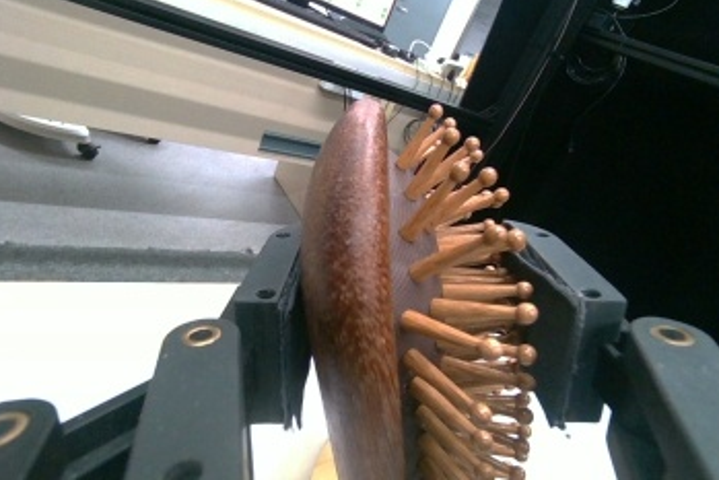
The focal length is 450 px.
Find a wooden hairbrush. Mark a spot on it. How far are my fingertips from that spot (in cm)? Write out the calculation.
Where the fingertips would meet: pixel (401, 262), depth: about 11.4 cm
Wooden hairbrush: pixel (419, 310), depth: about 9.0 cm
Forward = object depth - fingertip depth = 9.0 - 11.4 = -2.4 cm
Right of the fingertips: about 0.2 cm
Down from the fingertips: about 0.8 cm
Straight-line distance = sqrt(forward^2 + right^2 + down^2) = sqrt((-2.4)^2 + 0.2^2 + 0.8^2) = 2.5 cm
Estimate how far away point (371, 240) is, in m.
0.075
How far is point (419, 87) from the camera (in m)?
1.450
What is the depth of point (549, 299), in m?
0.085
